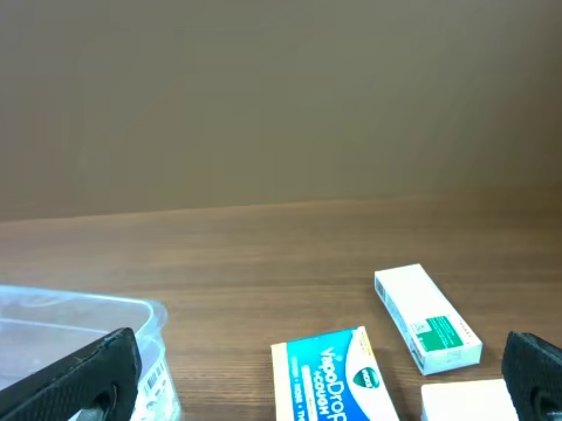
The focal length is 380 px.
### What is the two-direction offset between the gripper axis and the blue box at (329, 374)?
In gripper coordinates, pointing the fingers straight at the blue box at (329, 374) calls for a shift of 0.2 cm left and 15.8 cm down.

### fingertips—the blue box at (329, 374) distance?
The fingertips are 20.6 cm from the blue box at (329, 374).

